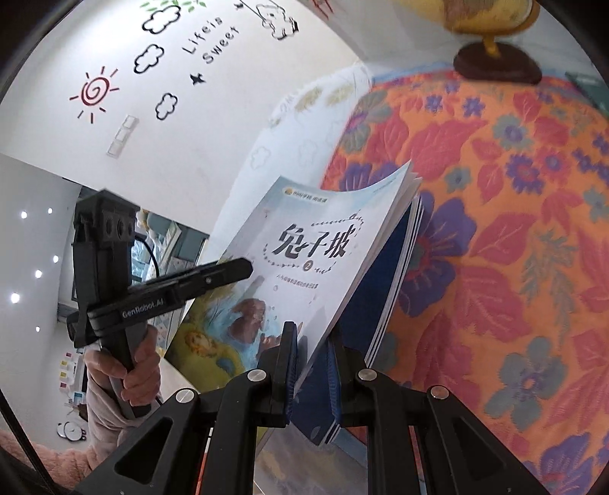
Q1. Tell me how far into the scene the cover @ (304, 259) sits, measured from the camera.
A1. Maybe 18.6 centimeters.

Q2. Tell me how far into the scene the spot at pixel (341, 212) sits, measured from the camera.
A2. Maybe 19.1 centimeters.

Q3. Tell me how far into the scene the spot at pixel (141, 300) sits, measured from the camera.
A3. Maybe 13.0 centimeters.

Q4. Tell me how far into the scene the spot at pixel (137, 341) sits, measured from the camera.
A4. Maybe 16.4 centimeters.

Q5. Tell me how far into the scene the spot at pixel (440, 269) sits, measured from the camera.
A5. Maybe 16.3 centimeters.

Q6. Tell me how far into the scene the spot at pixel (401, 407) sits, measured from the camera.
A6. Maybe 6.0 centimeters.

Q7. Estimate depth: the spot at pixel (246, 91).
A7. Close to 115.9 centimeters.

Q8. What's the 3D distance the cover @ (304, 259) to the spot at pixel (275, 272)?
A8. Around 2.9 centimeters.

